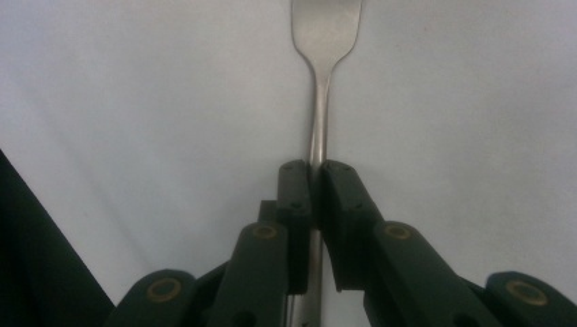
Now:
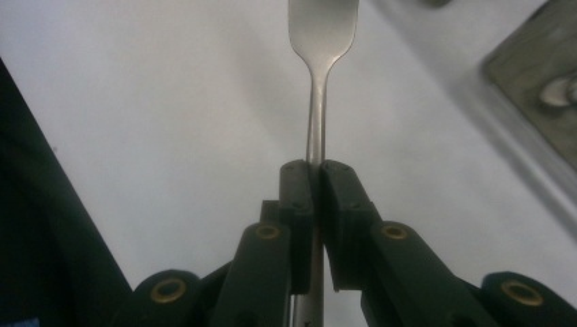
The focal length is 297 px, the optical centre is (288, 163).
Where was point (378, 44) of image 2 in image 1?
out of view
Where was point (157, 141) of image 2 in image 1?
[133, 61]
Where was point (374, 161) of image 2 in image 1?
[493, 131]
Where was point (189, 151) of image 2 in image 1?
[192, 86]
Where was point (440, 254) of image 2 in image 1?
[559, 272]
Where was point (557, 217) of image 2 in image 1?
out of view
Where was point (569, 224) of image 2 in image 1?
out of view
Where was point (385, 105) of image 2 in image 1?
[529, 38]
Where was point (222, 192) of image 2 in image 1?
[246, 159]
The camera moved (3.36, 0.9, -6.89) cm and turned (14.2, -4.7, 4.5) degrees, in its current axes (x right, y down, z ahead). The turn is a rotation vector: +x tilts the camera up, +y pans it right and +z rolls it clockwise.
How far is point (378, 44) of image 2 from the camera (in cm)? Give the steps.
Same point in image 1: out of view, so can't triangulate
Depth ≈ 18.0 cm
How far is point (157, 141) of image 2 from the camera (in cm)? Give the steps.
Same point in image 1: (133, 61)
Lens distortion: small
Without the rotation = (133, 61) rotated by (-14.2, 4.7, -4.5) degrees = (165, 151)
Disparity in y = 151 - 141 = 10 px
Pixels from centre = 151 - 163 = -12 px
Depth = (focal length * move down - pixels from centre * move ahead) / disparity = (297 * 0.9 - (-12) * (-6.89)) / 10 = (267.3 - 82.68) / 10 = 184.62 / 10 = 18.5 cm
